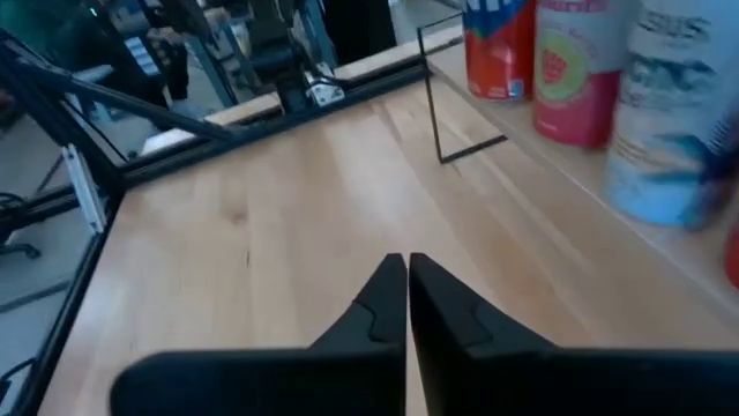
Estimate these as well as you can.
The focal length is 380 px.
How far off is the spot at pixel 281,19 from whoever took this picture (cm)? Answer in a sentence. It's about 58.3cm away.
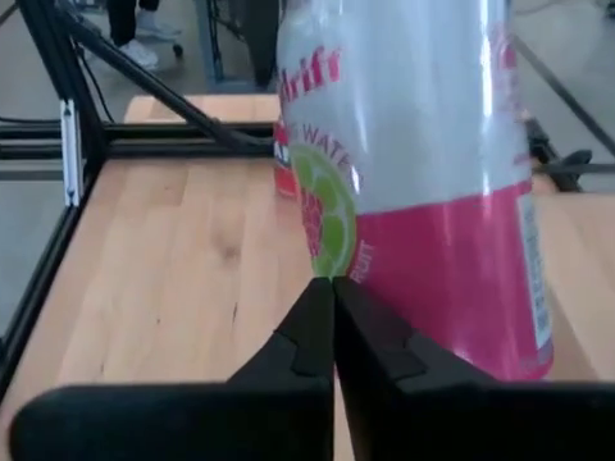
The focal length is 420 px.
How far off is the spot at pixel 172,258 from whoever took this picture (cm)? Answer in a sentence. It's about 53.6cm away.
